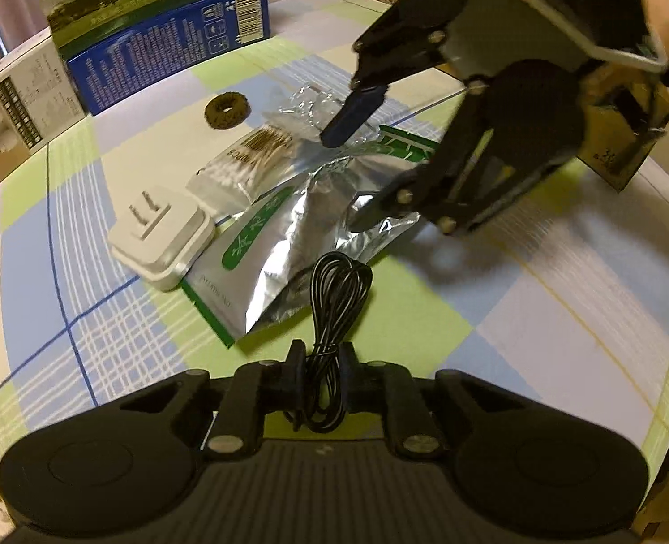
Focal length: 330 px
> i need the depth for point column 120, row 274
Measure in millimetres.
208 millimetres
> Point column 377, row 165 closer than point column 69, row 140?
Yes
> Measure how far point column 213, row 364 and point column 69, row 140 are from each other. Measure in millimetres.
347 millimetres
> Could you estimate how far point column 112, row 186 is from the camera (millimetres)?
250 millimetres
